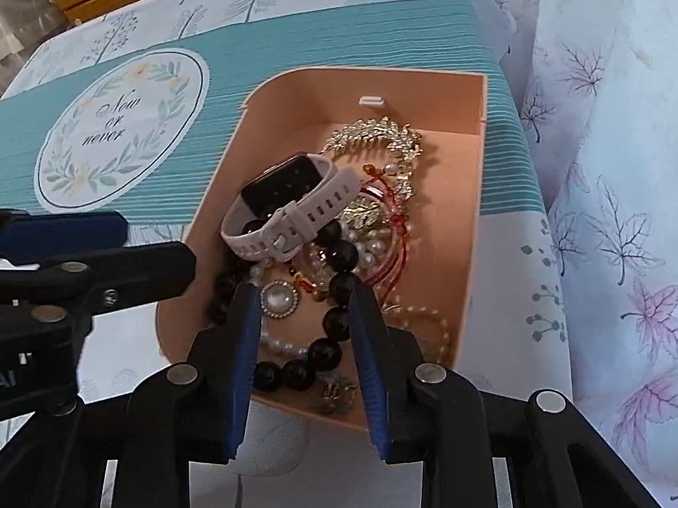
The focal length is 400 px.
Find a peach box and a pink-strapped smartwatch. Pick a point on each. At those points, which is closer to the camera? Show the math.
Peach box: pixel (291, 115), depth ~ 24.8 cm
Pink-strapped smartwatch: pixel (305, 203), depth ~ 17.3 cm
Compare the depths: 17.3 < 24.8
Answer: pink-strapped smartwatch
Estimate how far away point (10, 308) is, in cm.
5.8
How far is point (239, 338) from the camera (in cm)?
9.3
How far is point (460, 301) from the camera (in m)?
0.174
